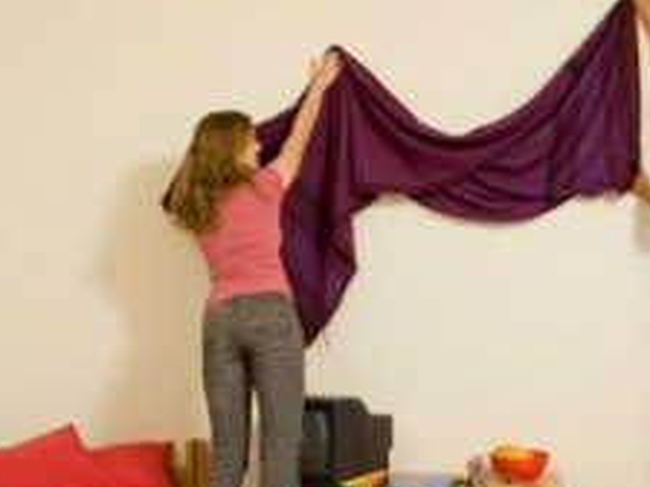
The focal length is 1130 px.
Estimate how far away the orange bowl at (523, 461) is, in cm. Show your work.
Edge pixels: (489, 457), (548, 466)
True span ≈ 17.9 cm
Span in pixels = √((548 - 489)² + (466 - 457)²) = 60 px
Depth = focal length × true span / span in pixels = 1130 × 17.9 / 60 = 337.1 cm
